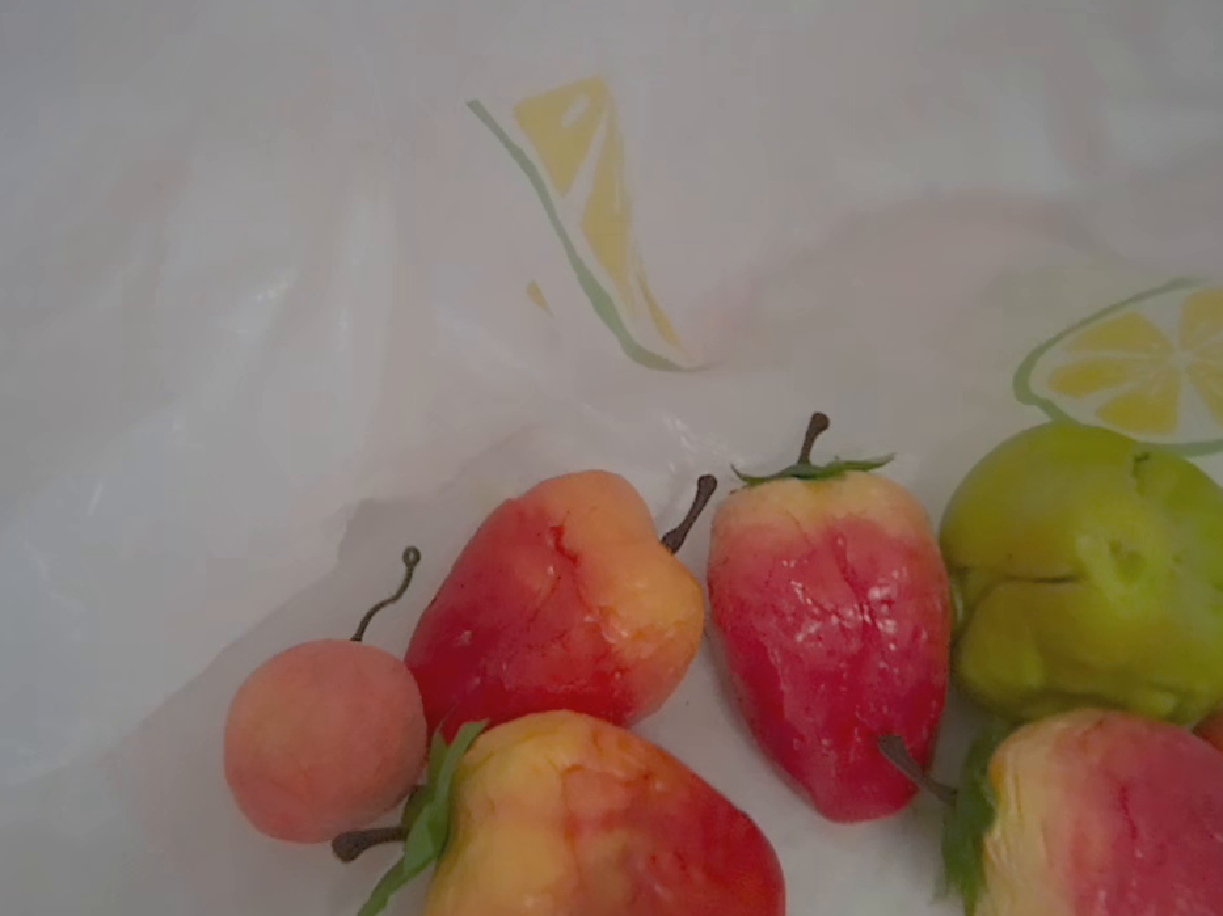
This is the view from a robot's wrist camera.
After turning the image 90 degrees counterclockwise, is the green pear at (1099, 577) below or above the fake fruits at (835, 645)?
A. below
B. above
B. above
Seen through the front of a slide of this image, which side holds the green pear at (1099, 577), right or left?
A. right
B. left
A. right
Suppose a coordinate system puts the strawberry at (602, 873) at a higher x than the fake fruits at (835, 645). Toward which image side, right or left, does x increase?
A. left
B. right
A. left
